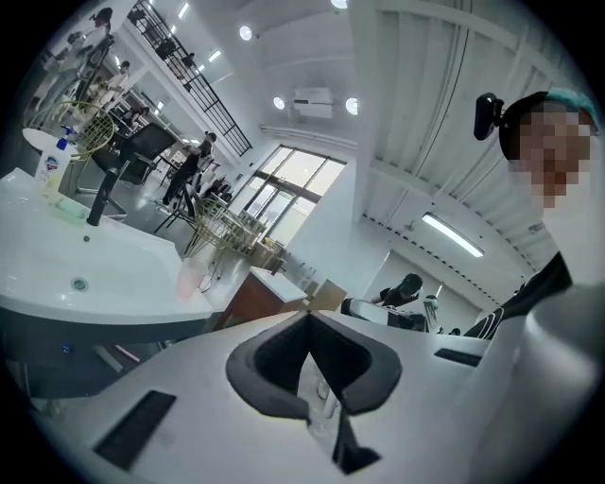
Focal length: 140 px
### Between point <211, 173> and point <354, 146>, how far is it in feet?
19.0 feet

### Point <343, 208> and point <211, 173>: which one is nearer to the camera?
point <343, 208>

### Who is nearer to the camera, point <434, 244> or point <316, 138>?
point <434, 244>

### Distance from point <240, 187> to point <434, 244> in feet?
21.0 feet

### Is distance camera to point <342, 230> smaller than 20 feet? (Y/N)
Y

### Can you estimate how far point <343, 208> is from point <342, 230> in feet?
2.2 feet

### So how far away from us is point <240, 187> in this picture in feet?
17.0 feet

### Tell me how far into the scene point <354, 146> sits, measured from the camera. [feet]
13.4 feet

